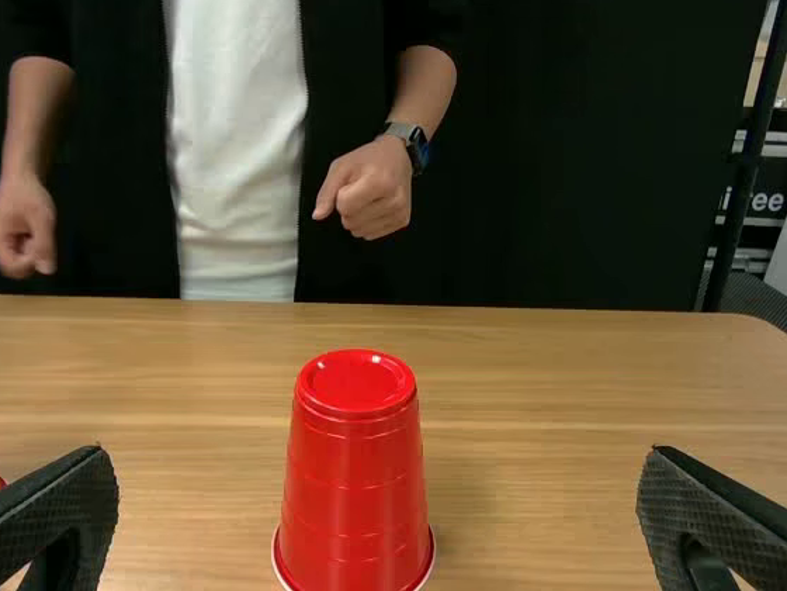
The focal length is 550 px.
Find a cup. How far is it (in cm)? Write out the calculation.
Position in the image: (353, 536)
Opposite edges: (285, 481), (423, 481)
Size in the image = 423 − 285 = 138 px
Actual size ≈ 6.9 cm
Depth = focal length × actual size / size in the image = 550 × 6.9 / 138 = 27.5 cm
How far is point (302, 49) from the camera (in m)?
0.588
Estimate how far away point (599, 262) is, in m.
0.962
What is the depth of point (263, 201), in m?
0.641
